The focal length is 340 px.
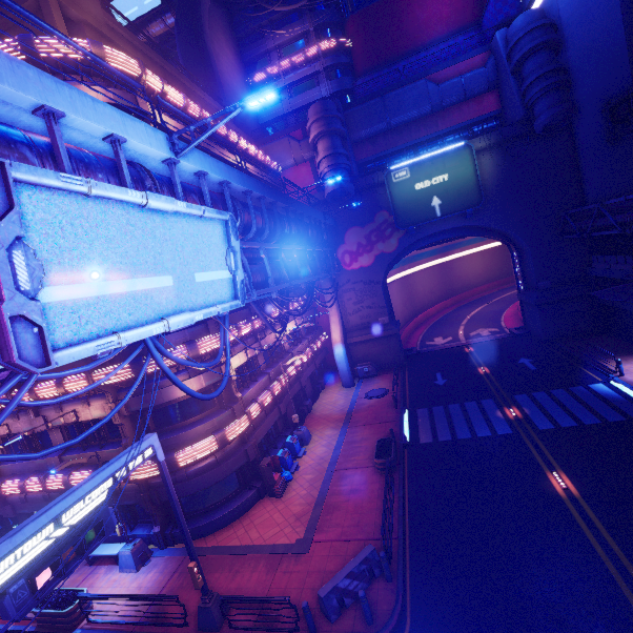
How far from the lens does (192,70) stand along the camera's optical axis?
31384mm

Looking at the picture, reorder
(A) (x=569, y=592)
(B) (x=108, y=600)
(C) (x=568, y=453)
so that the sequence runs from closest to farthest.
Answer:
(A) (x=569, y=592), (B) (x=108, y=600), (C) (x=568, y=453)

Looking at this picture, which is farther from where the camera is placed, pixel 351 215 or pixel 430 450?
pixel 351 215

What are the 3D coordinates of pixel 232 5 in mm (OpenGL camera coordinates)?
(-9631, 35708, -38781)

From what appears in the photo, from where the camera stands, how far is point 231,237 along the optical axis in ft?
35.7

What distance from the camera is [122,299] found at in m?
6.75

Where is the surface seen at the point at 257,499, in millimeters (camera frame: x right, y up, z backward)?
(-3223, -9934, -18156)

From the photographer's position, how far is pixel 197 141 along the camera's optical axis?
9.38 meters

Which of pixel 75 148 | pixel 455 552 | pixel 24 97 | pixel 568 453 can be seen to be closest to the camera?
pixel 24 97

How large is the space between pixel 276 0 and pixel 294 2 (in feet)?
9.53

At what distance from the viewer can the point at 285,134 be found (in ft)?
114

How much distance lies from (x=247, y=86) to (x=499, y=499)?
48285mm

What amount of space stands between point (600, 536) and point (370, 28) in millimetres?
49006

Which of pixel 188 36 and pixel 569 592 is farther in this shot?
pixel 188 36

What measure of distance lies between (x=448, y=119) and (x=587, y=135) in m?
10.9

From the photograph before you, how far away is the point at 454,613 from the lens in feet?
33.9

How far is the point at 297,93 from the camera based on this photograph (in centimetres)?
4175

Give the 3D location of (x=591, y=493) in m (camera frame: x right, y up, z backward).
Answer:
(10.83, -6.99, -13.28)

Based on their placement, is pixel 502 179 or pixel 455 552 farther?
pixel 502 179

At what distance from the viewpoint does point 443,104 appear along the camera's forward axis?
30.8 m

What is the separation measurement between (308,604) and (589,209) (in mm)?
31597

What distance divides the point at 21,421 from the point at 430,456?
21.9 metres

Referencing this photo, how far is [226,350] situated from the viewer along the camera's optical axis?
13.2 m
